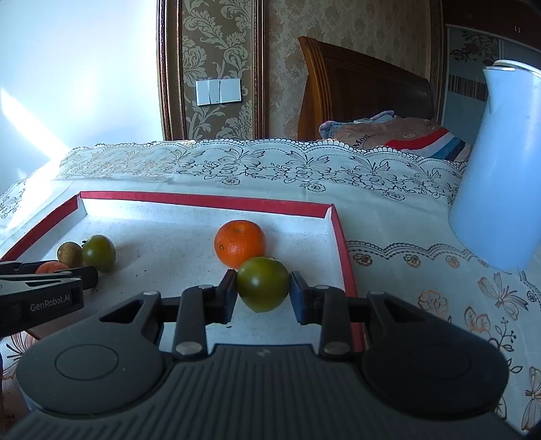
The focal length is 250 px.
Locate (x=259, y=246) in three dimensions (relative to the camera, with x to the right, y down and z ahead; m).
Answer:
(-0.004, 0.025, 0.202)

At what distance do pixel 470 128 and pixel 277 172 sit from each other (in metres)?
3.360

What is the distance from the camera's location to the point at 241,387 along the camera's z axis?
4.4 cm

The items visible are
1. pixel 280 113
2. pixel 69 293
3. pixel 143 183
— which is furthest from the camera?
pixel 280 113

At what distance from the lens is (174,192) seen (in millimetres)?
337

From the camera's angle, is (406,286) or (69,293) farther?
(406,286)

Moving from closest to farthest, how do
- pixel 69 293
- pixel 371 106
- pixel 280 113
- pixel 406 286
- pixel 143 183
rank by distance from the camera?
pixel 69 293
pixel 406 286
pixel 143 183
pixel 280 113
pixel 371 106

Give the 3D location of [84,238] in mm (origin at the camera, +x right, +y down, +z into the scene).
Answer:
(-210, 27, 241)

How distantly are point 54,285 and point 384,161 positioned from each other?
0.517 m

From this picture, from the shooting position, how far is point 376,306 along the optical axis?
7.5 centimetres

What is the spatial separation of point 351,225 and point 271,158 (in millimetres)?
230

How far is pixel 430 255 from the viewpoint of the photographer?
0.219 m

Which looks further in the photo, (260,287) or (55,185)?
(55,185)

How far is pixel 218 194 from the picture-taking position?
1.088ft

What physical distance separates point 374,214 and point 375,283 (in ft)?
0.385

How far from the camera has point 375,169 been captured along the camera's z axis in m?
0.425

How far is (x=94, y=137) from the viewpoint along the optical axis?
0.695 meters

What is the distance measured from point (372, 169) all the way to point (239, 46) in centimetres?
70.4

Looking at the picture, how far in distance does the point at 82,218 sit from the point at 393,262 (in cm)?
37.3

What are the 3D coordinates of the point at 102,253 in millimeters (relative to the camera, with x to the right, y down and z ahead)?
(-144, 34, 190)

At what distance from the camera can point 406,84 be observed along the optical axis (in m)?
1.514

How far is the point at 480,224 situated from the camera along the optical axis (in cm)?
21.1

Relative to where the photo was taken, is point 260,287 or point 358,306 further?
point 260,287
